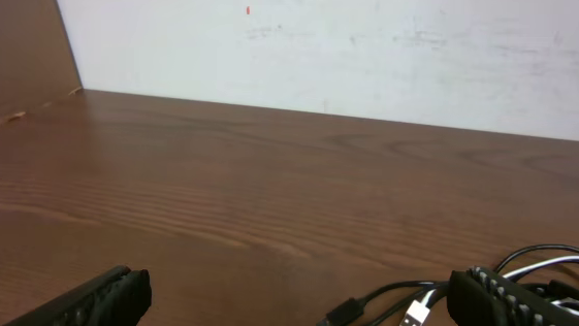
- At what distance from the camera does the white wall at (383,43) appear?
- Roughly 20.9 in.
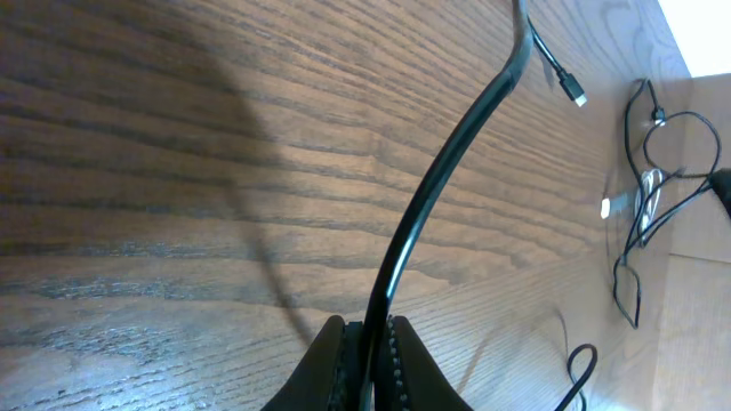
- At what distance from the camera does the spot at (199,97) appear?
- Roughly 4.4 in.
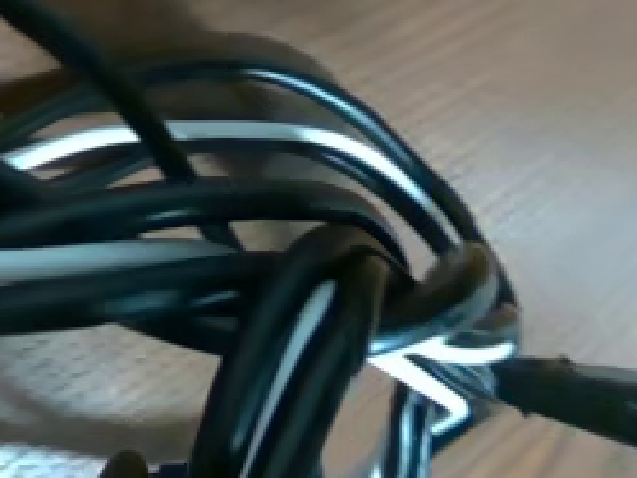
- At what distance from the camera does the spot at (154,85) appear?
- Roughly 5.5 in.
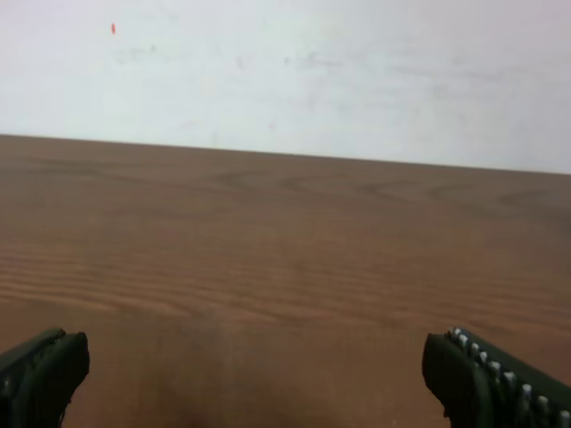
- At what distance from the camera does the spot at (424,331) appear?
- Roughly 13.1 in.
